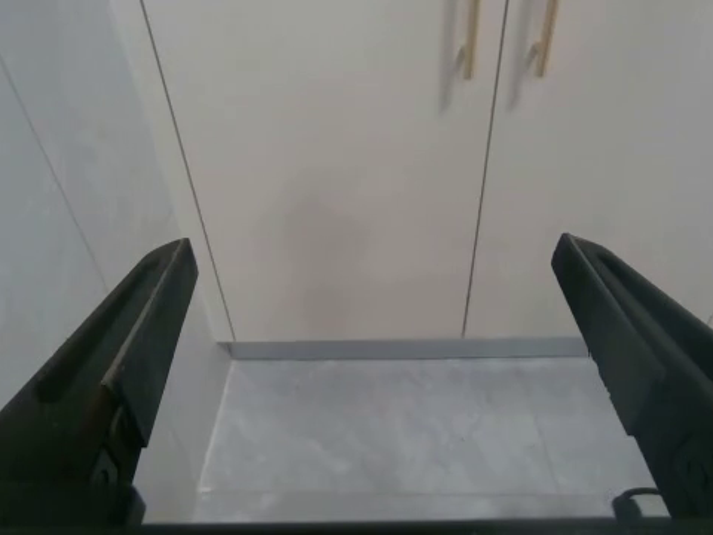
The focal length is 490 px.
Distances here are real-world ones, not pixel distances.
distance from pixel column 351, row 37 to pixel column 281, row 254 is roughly 12.8 in
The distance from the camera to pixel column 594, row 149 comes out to 25.3 in.
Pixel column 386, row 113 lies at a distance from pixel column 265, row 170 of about 7.1 in.
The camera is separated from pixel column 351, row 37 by 21.9 in.
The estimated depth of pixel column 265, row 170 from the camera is 25.9 in.
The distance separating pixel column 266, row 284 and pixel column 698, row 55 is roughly 25.3 in.
